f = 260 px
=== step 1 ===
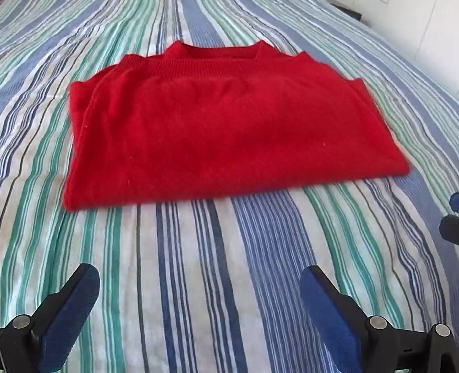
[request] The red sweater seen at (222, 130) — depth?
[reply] 22.9 cm
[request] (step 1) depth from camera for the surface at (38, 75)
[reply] 28.8 cm
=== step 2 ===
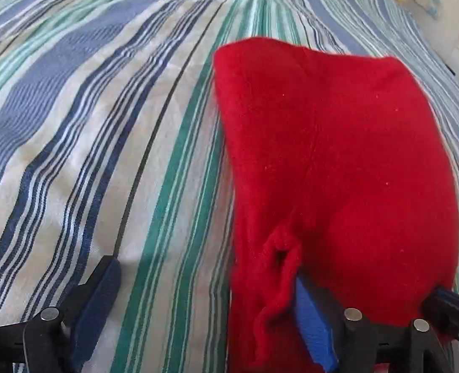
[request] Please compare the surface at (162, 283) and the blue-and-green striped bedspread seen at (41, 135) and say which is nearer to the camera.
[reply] the surface at (162, 283)
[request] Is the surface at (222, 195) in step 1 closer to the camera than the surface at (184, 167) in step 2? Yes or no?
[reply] no
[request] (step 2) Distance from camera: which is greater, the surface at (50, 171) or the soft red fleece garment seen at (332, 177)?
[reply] the soft red fleece garment seen at (332, 177)
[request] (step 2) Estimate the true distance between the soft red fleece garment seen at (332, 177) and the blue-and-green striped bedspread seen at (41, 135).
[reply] 15.6 cm
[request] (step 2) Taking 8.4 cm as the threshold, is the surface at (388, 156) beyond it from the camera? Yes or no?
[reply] yes
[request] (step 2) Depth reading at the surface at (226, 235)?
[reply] 11.1 cm
